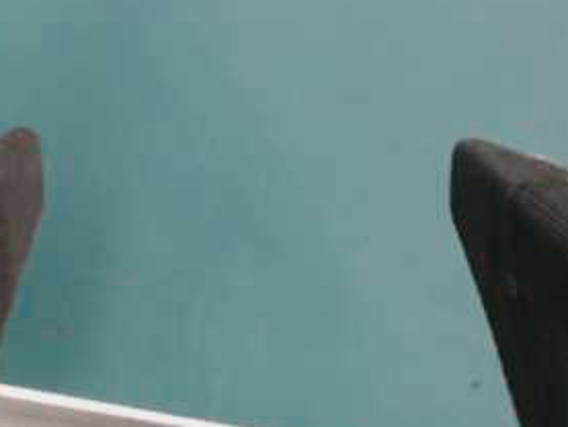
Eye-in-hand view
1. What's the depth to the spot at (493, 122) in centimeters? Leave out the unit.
24.7
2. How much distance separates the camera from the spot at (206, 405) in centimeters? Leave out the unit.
23.1
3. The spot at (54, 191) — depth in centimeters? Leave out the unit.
23.8
